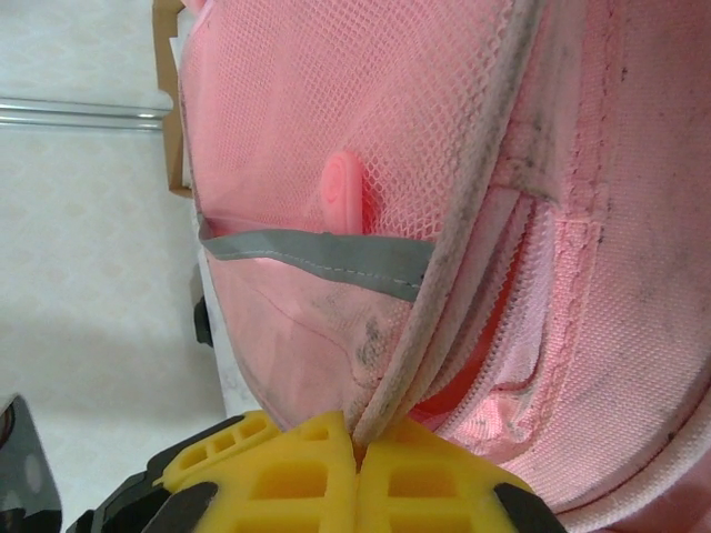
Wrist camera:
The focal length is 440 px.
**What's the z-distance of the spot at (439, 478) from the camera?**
Close to 7.0 centimetres.

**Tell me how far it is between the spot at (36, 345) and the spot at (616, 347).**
72.8 centimetres or so.

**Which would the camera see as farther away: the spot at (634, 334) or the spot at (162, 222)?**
The more distant is the spot at (162, 222).

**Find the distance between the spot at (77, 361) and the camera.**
Close to 64.0 centimetres.

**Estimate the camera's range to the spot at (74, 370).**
Roughly 63.7 centimetres from the viewpoint.

